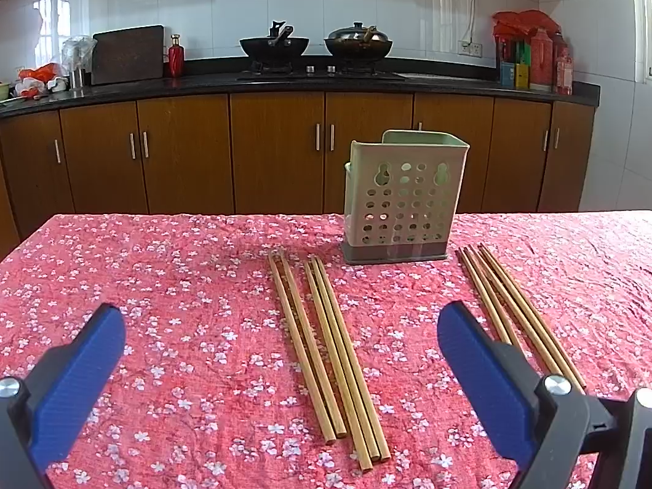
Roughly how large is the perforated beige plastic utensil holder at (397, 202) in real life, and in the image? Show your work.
True size ~ 15.9 cm
Edge pixels: (402, 262), (409, 130)
Size in the image = sqrt((409 - 402)**2 + (262 - 130)**2) = 132 px
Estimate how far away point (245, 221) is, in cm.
54.2
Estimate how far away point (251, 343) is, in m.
0.311
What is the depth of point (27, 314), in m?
0.319
